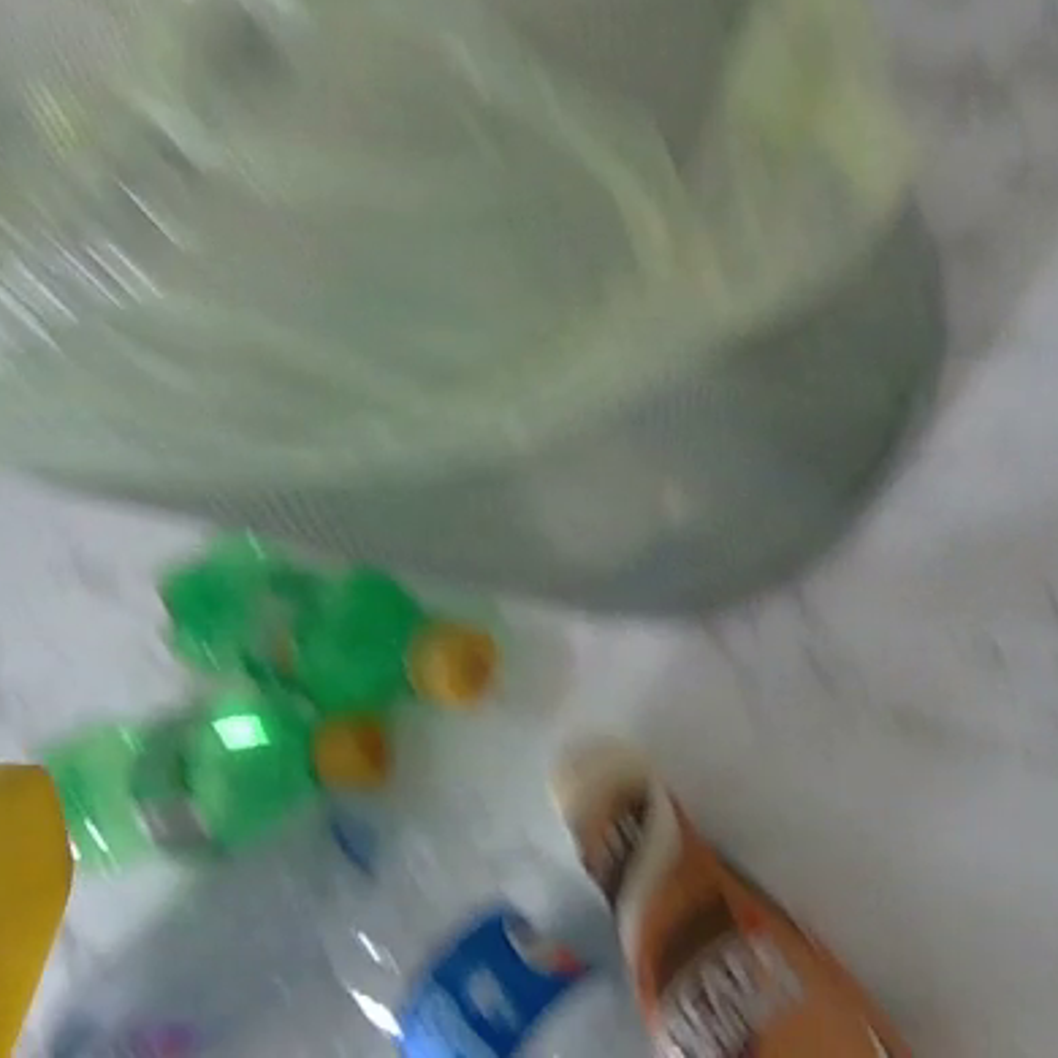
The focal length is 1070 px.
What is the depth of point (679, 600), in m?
0.36
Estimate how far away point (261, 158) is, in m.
0.13
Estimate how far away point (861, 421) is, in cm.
32.3
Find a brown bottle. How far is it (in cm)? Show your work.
Location: (733, 983)
Endpoints: (641, 997), (756, 886)
Apparent span = √((756 − 641)² + (997 − 886)²) = 160 px
Physical span ≈ 4.4 cm
Depth = focal length × physical span / apparent span = 1070 × 4.4 / 160 = 29.4 cm
